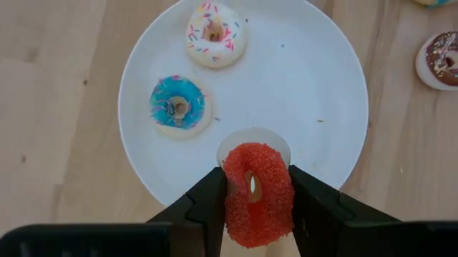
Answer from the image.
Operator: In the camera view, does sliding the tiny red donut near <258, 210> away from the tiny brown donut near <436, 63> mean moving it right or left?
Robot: left
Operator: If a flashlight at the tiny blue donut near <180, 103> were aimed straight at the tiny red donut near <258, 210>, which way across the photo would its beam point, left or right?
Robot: right
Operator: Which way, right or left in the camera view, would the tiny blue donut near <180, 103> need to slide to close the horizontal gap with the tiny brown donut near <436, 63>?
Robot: right
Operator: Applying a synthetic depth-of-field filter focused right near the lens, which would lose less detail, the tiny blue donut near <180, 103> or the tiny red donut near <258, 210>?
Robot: the tiny red donut
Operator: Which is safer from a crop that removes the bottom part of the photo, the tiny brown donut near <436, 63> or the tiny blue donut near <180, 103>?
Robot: the tiny brown donut
